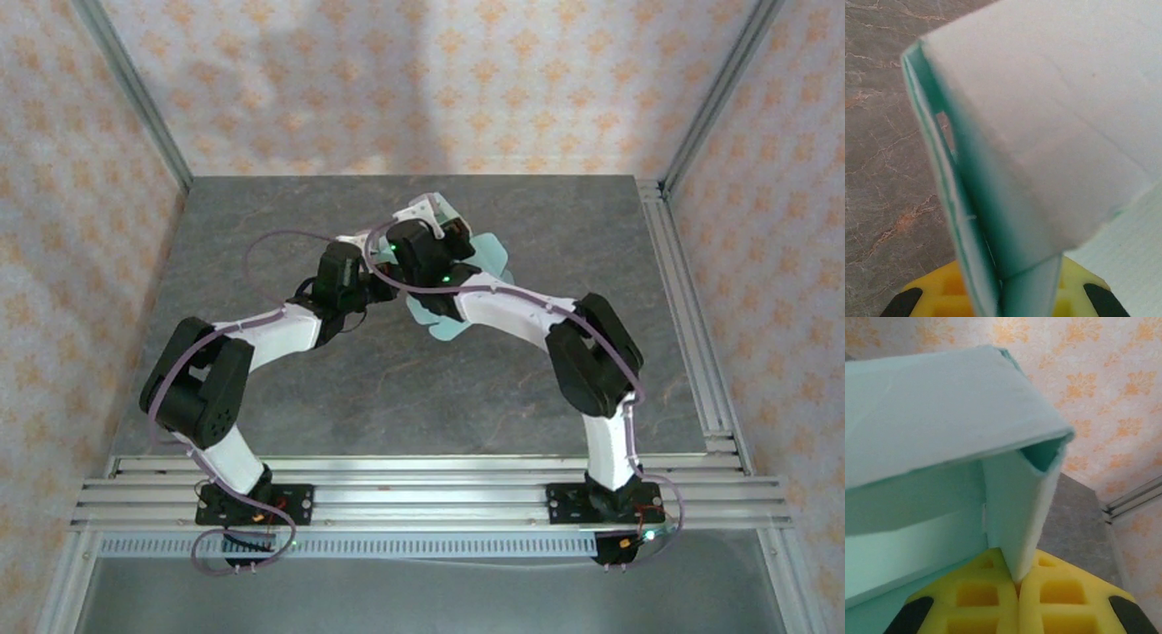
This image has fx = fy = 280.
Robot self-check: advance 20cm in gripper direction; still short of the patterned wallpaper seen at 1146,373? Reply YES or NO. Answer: YES
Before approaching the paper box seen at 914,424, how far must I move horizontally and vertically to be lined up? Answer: Left: 2cm / up: 6cm
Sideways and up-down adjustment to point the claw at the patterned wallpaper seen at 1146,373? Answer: Right: 19cm / up: 0cm
